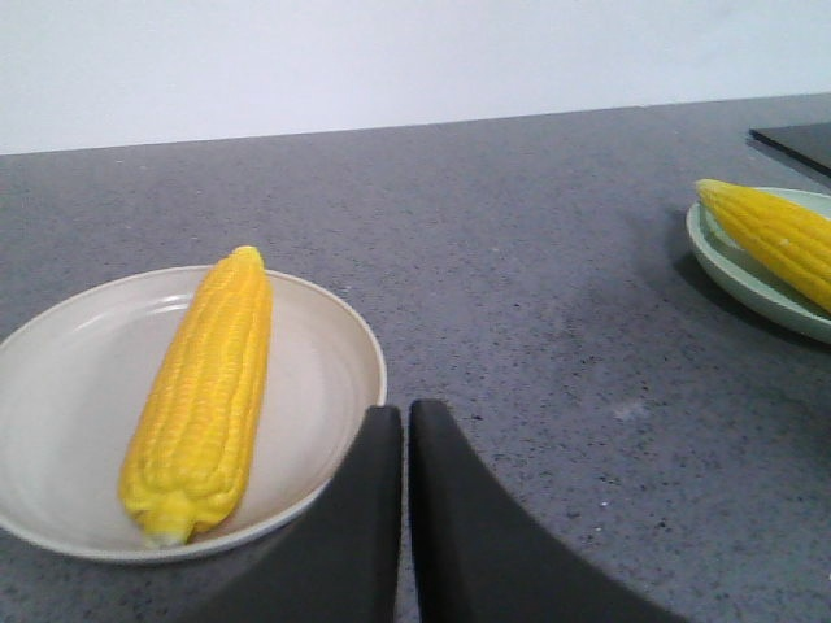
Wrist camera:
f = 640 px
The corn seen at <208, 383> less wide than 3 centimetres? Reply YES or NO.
NO
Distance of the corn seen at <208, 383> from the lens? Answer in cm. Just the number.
28.0
